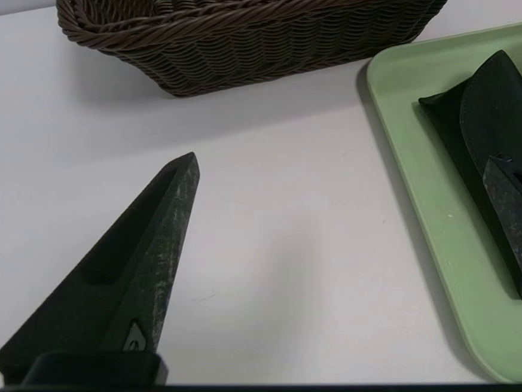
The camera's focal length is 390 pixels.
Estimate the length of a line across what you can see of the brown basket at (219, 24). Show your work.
Real size: about 26.4 cm
Opposite edges: (62, 28), (423, 28)
Size in pixels = 423 - 62 = 361 px
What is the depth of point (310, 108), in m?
0.32
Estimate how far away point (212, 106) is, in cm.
32.8
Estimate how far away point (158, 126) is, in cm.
32.1
